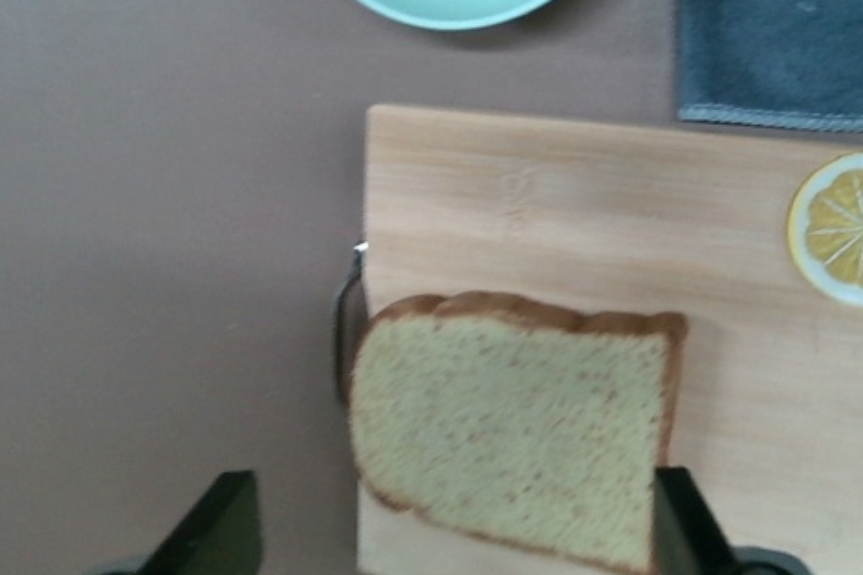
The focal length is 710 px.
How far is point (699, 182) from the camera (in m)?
0.276
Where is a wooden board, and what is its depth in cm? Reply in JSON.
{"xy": [812, 396], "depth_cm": 28.1}
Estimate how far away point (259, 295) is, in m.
0.356
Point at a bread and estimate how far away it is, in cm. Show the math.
Pixel: (510, 414)
Edges: (350, 405), (666, 446)
Apparent size = √((666 - 350)² + (446 - 405)²) = 319 px
Actual size ≈ 14.0 cm
Distance from the camera = focal length · actual size / apparent size = 710 · 14.0 / 319 = 31.2 cm
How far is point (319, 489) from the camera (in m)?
0.370
